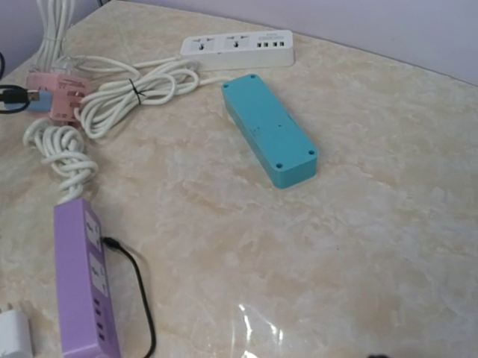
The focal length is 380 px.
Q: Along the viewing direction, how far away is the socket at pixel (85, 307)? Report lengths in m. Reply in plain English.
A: The socket at pixel (85, 307) sits about 0.283 m away.
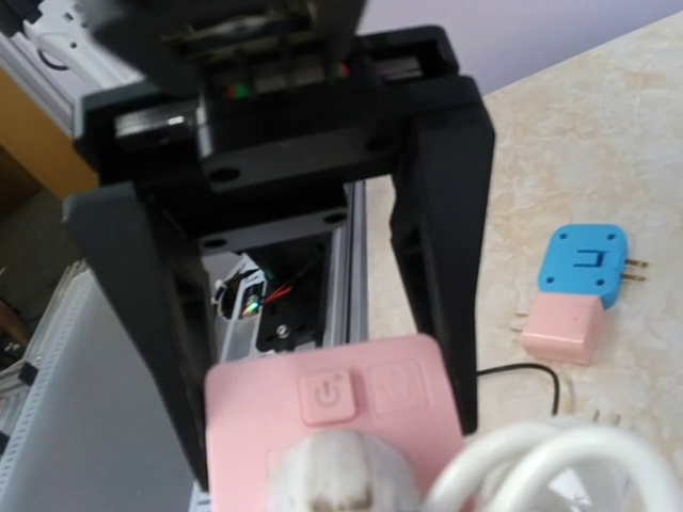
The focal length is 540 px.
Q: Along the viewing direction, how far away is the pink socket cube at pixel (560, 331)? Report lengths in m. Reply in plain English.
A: The pink socket cube at pixel (560, 331) sits about 0.323 m away.
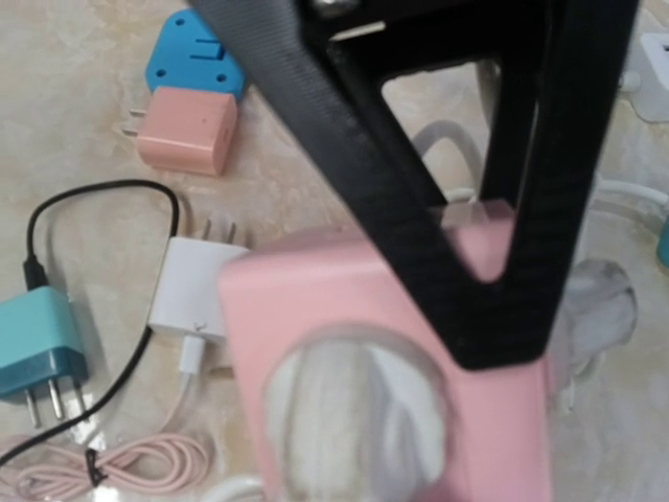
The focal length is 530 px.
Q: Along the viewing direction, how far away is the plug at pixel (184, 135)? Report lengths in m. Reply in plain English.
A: The plug at pixel (184, 135) sits about 0.261 m away.
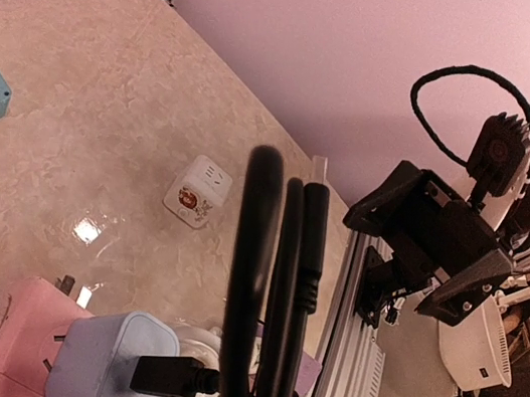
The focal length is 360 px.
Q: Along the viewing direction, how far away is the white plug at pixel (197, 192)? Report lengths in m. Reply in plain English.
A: The white plug at pixel (197, 192) sits about 0.391 m away.
